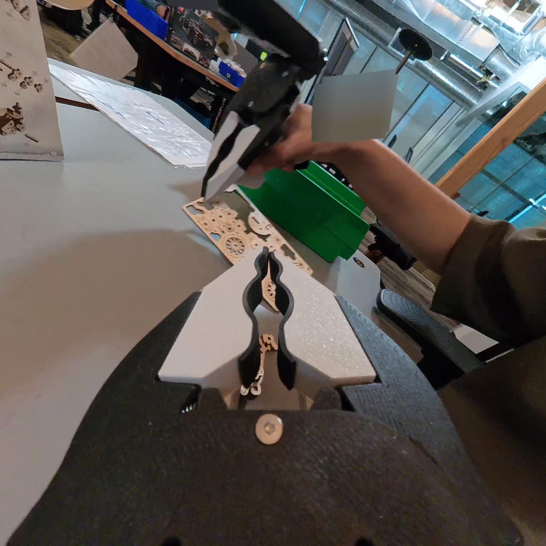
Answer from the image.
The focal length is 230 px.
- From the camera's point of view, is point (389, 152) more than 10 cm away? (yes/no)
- Yes
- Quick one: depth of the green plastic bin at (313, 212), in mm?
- 408 mm
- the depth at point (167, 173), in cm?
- 35.5 cm
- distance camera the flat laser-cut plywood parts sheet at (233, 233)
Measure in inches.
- 11.6 in
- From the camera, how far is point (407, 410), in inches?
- 2.3 in
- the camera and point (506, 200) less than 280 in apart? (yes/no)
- Yes
